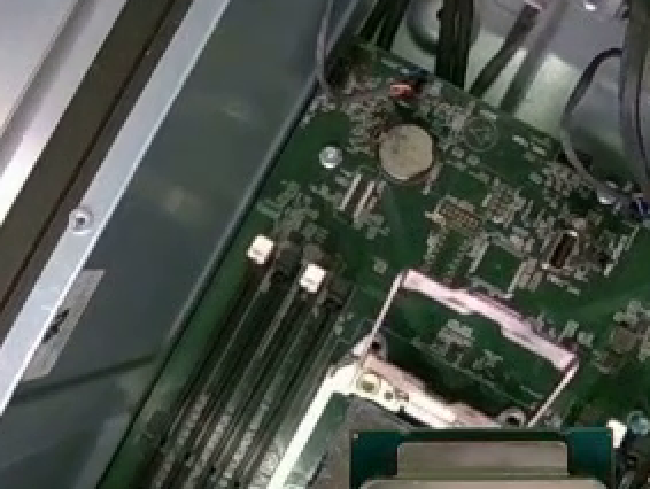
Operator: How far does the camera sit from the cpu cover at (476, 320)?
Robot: The estimated depth of the cpu cover at (476, 320) from the camera is 32.4 cm.
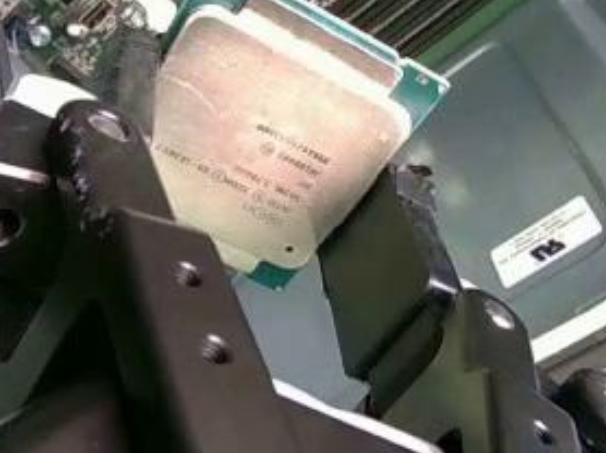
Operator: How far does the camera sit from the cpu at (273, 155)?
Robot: The estimated depth of the cpu at (273, 155) from the camera is 14.7 cm.
